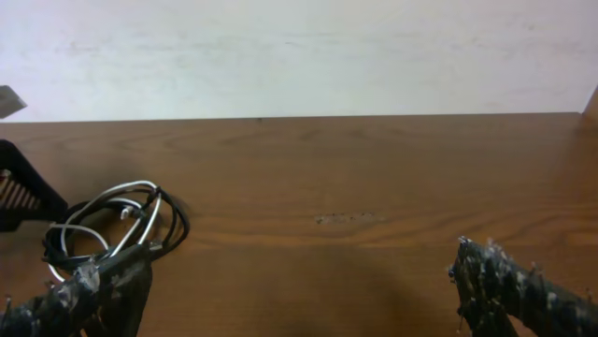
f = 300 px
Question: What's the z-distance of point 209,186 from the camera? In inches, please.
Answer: About 16.6 inches.

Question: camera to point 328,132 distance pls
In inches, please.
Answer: About 21.9 inches.

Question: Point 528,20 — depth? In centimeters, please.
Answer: About 52.1 centimeters.

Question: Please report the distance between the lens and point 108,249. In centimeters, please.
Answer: About 32.1 centimeters.

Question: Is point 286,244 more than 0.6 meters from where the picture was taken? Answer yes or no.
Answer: No.

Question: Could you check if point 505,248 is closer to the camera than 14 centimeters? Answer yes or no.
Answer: No.

